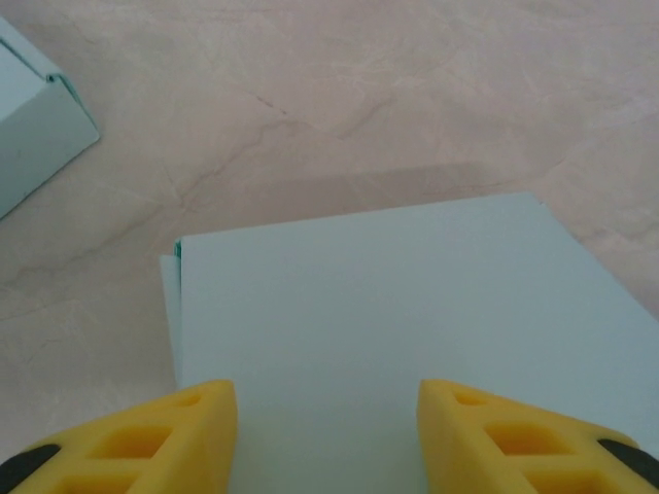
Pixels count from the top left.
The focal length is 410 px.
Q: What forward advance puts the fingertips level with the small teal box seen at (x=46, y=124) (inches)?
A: about 3.8 in
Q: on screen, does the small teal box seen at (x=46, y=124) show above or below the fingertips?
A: above
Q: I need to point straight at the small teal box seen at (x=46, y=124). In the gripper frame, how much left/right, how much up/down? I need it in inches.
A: left by 4.3 in / up by 1.9 in
